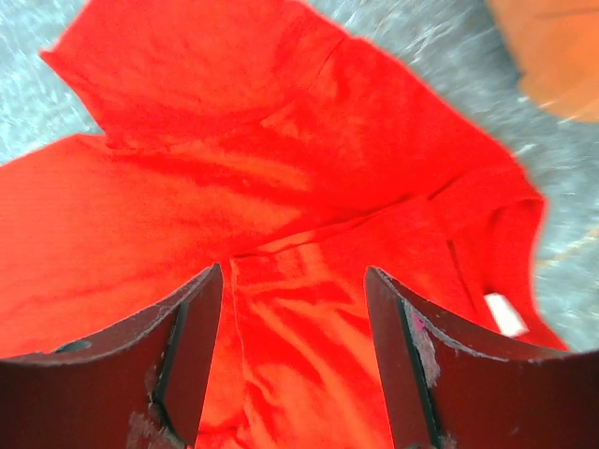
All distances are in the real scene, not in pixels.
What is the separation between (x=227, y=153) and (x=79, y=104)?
0.480 ft

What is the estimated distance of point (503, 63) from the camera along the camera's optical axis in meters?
0.26

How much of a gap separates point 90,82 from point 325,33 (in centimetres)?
20.2

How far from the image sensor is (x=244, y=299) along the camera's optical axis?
0.877 feet

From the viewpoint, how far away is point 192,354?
0.352ft

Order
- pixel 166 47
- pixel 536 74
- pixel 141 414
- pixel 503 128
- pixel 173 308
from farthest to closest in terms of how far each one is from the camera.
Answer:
1. pixel 166 47
2. pixel 503 128
3. pixel 536 74
4. pixel 173 308
5. pixel 141 414

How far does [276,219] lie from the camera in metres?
0.27

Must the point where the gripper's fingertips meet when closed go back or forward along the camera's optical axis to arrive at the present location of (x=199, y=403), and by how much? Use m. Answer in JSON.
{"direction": "back", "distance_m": 0.033}

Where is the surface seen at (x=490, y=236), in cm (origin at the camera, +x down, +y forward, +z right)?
(0.7, 24.2, 12.9)

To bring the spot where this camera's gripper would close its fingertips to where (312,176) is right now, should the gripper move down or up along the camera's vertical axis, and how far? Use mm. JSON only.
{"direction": "up", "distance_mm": 56}

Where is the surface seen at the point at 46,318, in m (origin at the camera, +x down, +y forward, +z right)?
(0.076, 0.297, -0.206)

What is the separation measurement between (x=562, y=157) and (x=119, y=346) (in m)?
0.29

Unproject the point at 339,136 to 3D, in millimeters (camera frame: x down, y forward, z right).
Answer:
(-65, 266, 30)

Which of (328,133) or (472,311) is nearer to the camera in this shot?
(472,311)

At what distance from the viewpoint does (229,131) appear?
0.920ft

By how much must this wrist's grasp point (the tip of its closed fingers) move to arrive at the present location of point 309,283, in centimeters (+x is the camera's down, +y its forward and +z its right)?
(2.1, 11.1, 1.0)

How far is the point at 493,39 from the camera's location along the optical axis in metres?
0.26

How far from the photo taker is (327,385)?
25.4 cm

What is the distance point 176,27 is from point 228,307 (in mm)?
231

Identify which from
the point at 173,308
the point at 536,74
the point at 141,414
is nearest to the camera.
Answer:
the point at 141,414

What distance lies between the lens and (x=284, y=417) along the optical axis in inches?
10.08

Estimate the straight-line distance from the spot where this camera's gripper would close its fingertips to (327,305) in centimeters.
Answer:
11.7

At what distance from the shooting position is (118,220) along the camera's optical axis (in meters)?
0.29

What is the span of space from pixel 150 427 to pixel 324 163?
0.703 ft

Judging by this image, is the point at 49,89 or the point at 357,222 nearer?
the point at 357,222

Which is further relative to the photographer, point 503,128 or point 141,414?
point 503,128

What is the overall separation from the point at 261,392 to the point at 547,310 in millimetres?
203
